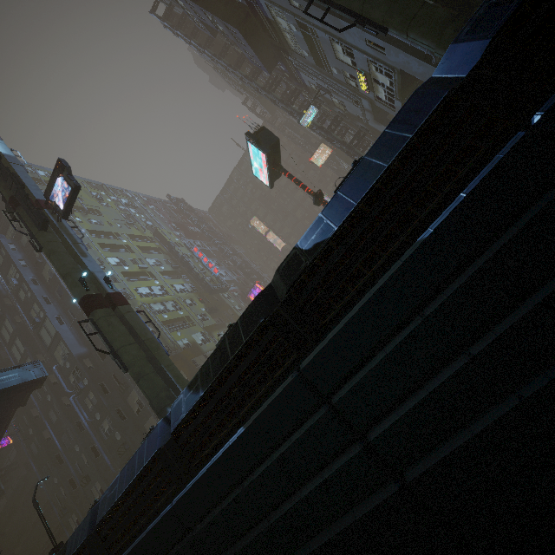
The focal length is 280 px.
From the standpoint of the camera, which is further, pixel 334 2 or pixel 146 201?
pixel 146 201

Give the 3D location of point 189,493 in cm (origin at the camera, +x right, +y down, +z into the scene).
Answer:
(-242, 595, 763)

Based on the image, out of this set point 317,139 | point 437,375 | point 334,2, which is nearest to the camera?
point 437,375

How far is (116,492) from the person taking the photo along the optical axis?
1005cm

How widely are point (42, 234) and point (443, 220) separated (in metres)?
19.7

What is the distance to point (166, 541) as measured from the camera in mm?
8086

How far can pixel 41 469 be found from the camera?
29.9 meters

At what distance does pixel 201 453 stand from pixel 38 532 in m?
43.1

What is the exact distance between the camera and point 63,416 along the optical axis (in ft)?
90.9

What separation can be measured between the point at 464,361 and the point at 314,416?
317cm

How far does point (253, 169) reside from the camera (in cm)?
1984

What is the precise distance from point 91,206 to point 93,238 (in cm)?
954

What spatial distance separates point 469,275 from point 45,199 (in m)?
23.8

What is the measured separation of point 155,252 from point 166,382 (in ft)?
115

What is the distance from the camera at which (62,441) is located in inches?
1103

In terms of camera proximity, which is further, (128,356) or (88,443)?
(88,443)

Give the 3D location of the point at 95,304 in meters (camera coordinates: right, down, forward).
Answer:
(-9.30, 1.40, 14.20)

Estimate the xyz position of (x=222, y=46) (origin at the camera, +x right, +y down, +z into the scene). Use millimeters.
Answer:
(-7448, -31256, 37531)

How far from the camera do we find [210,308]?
41531 millimetres

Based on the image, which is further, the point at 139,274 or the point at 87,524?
the point at 139,274

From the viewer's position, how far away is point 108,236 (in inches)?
1585

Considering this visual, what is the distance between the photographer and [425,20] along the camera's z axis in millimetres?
8625

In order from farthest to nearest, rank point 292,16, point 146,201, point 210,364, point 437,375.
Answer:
point 146,201 > point 292,16 > point 210,364 > point 437,375
